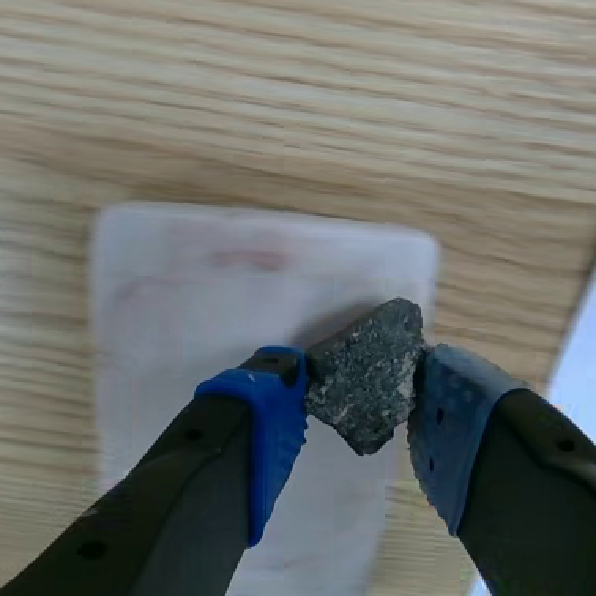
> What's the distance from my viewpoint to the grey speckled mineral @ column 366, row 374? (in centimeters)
About 12.9 cm.
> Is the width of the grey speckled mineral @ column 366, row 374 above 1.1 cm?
Yep.
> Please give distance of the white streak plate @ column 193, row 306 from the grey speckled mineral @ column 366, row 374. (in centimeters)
About 3.8 cm.
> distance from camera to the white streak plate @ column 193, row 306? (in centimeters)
About 12.0 cm.
